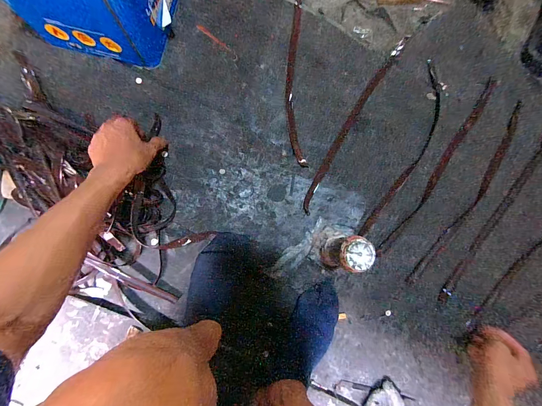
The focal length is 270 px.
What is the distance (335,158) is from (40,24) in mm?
599

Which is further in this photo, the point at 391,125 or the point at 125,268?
the point at 391,125

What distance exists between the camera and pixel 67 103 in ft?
1.749

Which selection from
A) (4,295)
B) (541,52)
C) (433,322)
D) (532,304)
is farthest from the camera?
(541,52)

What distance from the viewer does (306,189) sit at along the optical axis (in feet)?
1.856

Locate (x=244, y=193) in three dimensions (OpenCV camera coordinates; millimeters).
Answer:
(-54, -20, 556)

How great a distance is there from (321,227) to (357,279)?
0.135 meters

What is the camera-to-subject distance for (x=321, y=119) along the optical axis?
58.5 centimetres

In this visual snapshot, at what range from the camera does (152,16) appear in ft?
1.614

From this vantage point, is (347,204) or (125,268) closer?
(125,268)

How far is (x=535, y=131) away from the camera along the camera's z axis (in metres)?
0.576

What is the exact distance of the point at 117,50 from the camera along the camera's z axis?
507 millimetres

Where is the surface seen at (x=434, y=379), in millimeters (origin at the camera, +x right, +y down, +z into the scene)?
(325, 350, 536)

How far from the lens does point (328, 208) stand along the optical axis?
567mm

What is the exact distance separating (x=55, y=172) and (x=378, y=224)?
615mm

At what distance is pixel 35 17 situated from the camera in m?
0.471

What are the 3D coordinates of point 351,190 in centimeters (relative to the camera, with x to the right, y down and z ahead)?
(17.0, -2.6, 57.4)

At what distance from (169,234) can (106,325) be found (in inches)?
7.63

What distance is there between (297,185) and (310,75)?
0.247 metres

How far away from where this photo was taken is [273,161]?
22.26 inches

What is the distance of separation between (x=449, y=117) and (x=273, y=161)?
389 millimetres

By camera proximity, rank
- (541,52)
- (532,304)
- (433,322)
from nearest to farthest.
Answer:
(532,304), (433,322), (541,52)

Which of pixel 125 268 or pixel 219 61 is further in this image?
pixel 219 61
